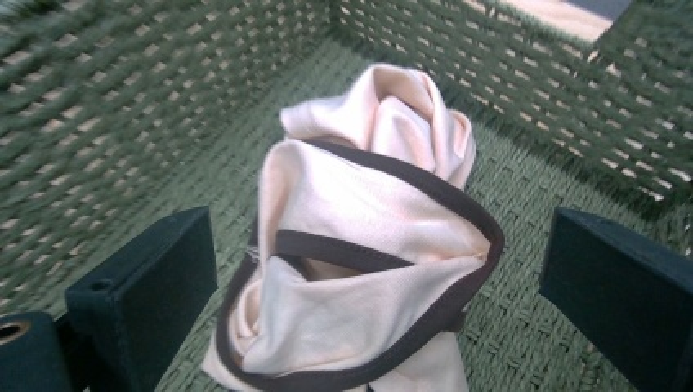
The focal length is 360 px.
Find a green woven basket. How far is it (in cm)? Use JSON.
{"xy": [147, 85], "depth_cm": 17.2}
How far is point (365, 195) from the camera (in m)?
0.140
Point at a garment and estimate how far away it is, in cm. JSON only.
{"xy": [365, 271], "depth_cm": 12.8}
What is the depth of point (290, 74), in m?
0.256
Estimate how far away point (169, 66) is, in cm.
17.7
